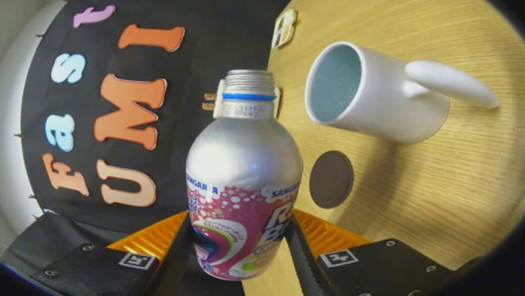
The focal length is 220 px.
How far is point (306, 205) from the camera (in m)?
0.316
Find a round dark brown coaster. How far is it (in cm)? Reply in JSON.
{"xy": [331, 179], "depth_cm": 26.2}
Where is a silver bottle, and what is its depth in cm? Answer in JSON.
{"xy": [245, 168], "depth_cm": 9.4}
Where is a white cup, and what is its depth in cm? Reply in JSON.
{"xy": [376, 92], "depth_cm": 10.6}
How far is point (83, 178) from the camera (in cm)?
87.6
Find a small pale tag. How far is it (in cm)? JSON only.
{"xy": [283, 28], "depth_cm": 46.5}
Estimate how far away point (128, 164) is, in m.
0.876
